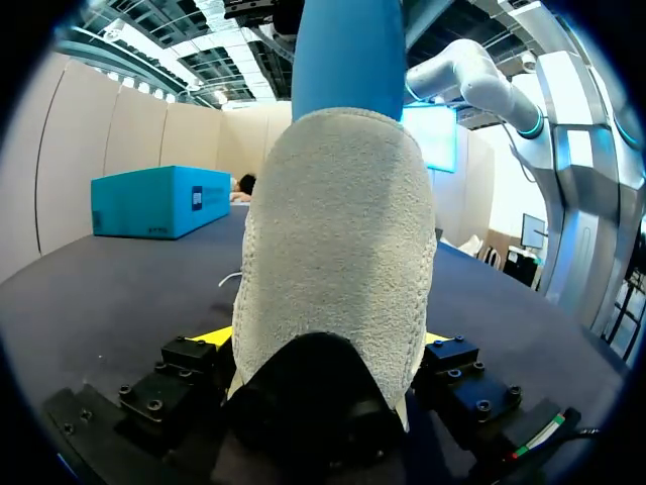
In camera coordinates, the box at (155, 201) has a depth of 12.2 inches.
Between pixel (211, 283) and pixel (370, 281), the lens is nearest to pixel (370, 281).
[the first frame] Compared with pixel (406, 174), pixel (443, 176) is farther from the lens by 75.4 inches.
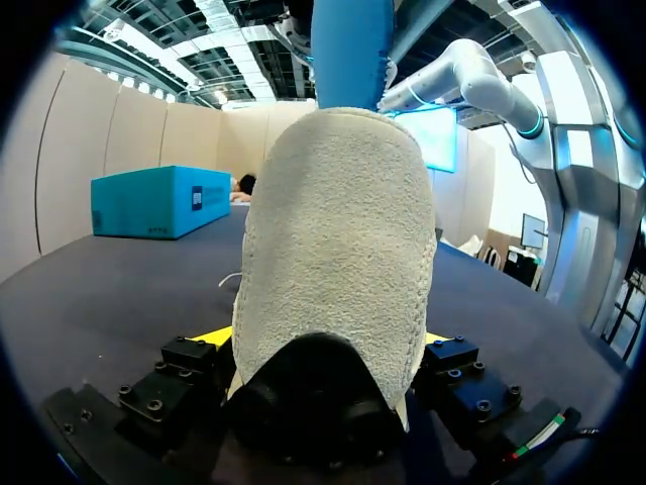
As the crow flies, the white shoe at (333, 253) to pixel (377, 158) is 1.3 inches.
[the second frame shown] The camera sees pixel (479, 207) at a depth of 86.4 inches.
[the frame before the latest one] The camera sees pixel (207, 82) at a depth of 129.9 inches.
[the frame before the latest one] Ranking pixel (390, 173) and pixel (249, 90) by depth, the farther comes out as pixel (249, 90).
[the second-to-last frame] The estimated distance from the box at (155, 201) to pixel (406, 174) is 16.7 inches.
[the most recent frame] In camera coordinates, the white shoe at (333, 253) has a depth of 2.4 inches.
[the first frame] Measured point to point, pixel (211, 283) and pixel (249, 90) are 216.9 inches apart.
